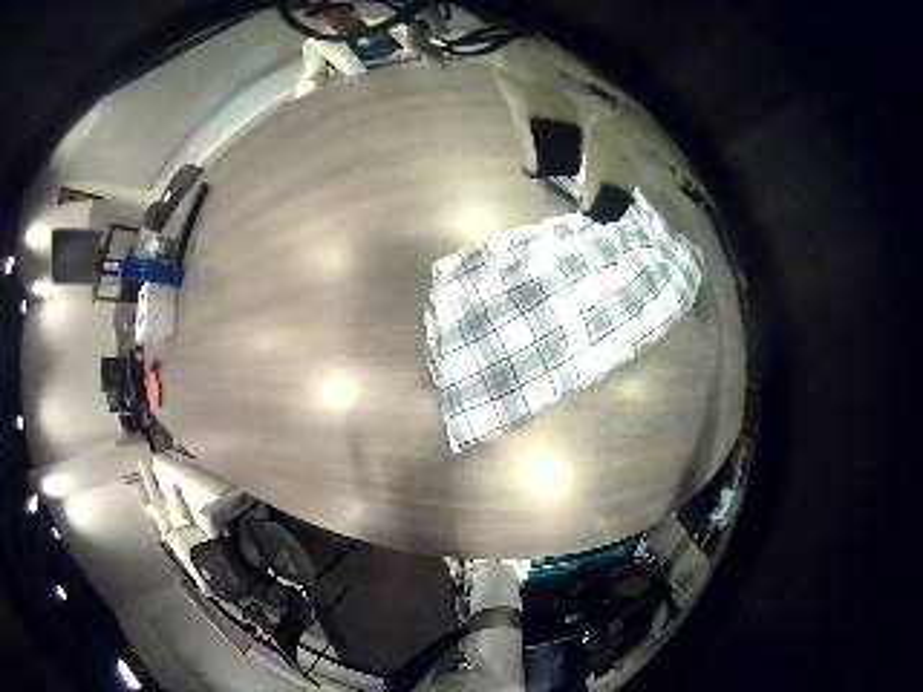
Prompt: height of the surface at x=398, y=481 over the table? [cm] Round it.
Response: 0

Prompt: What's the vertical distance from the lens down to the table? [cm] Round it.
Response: 26

